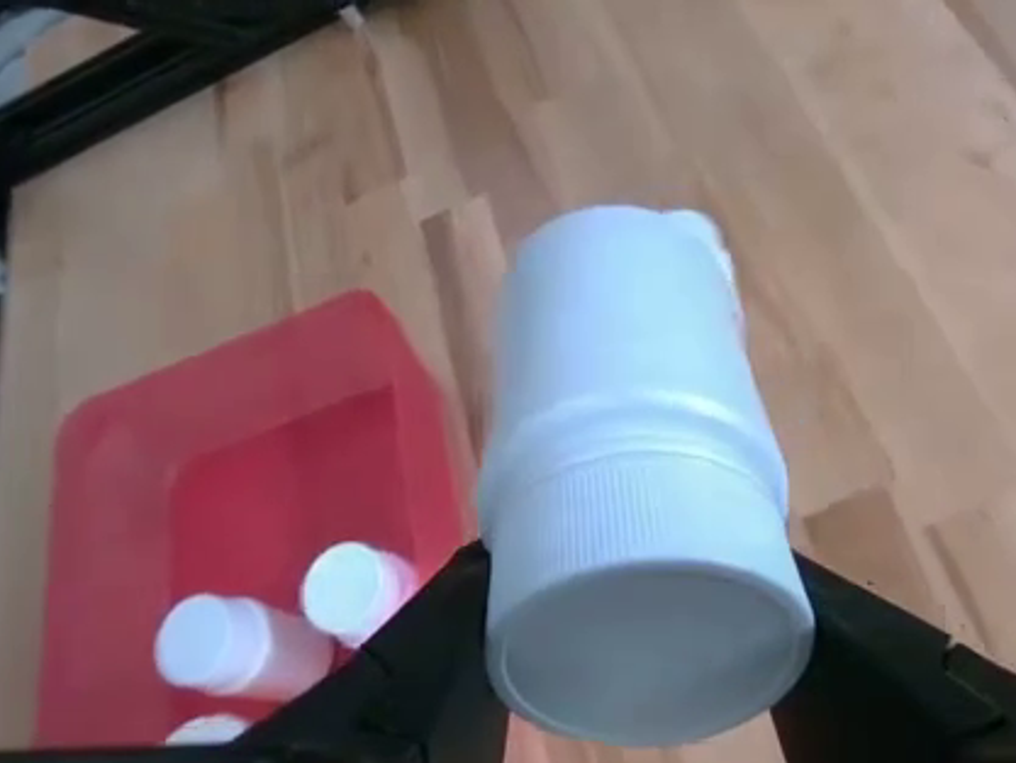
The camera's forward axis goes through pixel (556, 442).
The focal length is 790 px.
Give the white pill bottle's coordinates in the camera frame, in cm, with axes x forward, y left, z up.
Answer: 8.1, -0.8, -1.9
